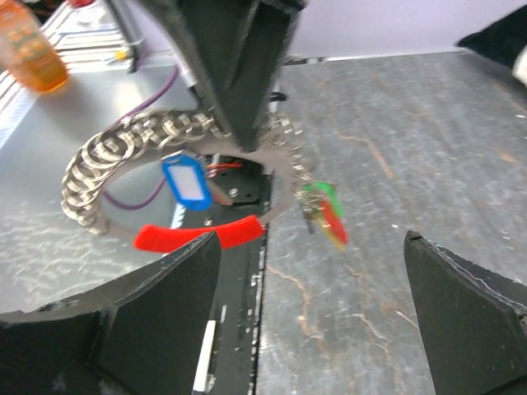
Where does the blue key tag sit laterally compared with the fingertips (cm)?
7.3 centimeters to the left to line up with the blue key tag.
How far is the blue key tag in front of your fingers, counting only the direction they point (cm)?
I'd say 5.7 centimeters.
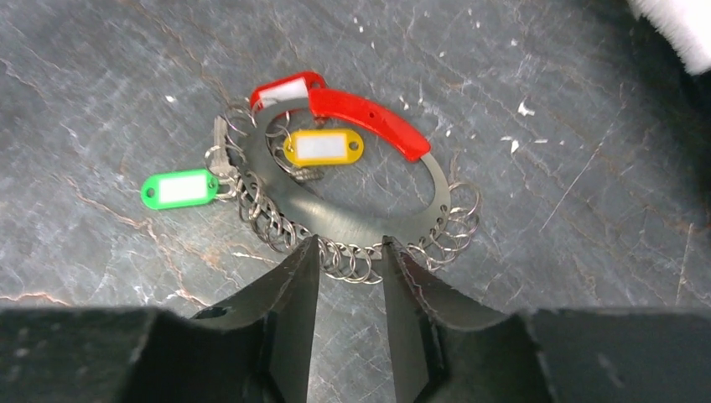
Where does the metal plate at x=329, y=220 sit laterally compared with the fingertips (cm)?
1.3 centimeters to the left to line up with the metal plate.
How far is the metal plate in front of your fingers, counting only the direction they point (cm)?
I'd say 4.8 centimeters.
